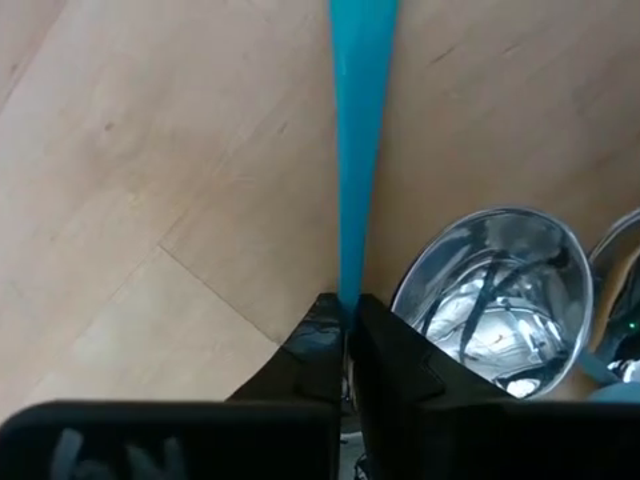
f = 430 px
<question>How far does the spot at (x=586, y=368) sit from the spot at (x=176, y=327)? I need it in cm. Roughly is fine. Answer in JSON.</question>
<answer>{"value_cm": 8}</answer>
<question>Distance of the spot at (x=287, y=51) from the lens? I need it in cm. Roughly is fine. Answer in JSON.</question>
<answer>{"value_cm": 7}</answer>
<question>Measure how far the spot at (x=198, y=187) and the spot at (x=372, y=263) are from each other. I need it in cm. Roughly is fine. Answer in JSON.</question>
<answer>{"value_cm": 4}</answer>
